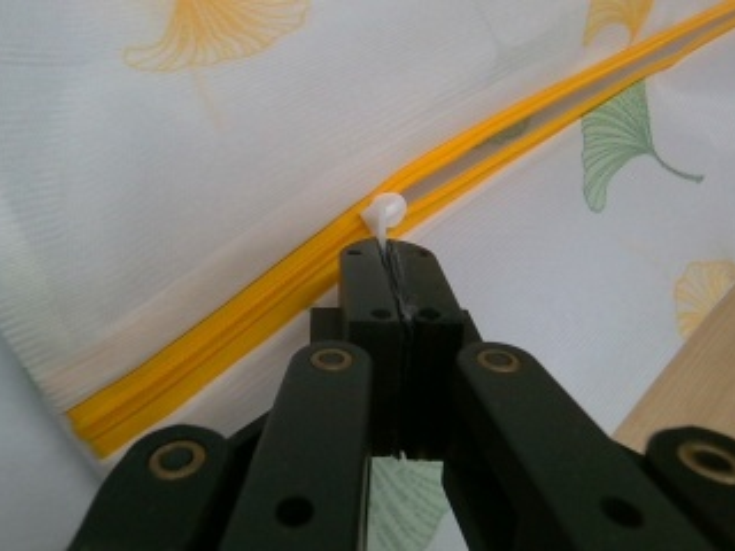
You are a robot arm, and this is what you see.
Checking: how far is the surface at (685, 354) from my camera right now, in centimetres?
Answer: Estimated at 22.1cm.
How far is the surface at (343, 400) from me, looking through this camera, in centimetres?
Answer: About 6.5cm from the camera.
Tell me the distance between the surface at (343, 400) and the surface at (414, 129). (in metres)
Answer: It's about 0.115m.
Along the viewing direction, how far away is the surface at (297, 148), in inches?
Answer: Depth: 5.4in.
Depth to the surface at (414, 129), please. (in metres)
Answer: Close to 0.160m.
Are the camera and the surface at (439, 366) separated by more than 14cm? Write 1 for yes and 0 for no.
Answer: 0
